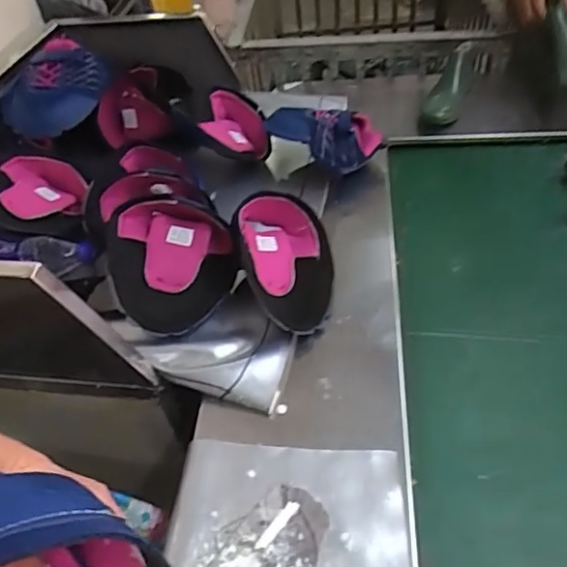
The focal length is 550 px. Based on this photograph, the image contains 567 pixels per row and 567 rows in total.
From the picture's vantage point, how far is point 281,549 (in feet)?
1.77

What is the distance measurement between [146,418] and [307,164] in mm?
516

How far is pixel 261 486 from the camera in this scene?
58.4 cm

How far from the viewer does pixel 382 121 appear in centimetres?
106.0

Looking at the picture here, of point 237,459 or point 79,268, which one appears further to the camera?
point 79,268

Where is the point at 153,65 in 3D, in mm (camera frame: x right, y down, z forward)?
(-246, -413, 1019)

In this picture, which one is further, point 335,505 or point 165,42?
point 165,42

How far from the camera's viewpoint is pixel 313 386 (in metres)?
0.67

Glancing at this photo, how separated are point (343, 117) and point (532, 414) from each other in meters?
0.55

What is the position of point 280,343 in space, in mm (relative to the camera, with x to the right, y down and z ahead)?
(-4, 74, 696)

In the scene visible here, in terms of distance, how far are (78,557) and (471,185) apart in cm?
83.1

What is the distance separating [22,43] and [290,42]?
0.52 meters

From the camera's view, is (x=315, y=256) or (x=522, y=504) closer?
(x=522, y=504)

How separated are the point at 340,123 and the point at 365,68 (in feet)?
1.04

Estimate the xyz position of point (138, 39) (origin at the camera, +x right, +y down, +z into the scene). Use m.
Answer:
(-0.275, -0.465, 1.024)

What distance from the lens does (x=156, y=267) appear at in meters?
0.75

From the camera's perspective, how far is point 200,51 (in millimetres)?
1025

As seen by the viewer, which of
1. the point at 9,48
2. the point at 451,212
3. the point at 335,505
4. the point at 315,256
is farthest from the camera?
the point at 9,48

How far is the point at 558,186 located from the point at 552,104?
28.1 cm

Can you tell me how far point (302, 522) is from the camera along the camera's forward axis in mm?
557

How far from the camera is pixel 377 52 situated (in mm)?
1113

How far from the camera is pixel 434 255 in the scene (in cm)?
83.7

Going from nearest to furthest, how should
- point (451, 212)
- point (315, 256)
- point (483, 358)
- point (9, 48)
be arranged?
1. point (483, 358)
2. point (315, 256)
3. point (451, 212)
4. point (9, 48)
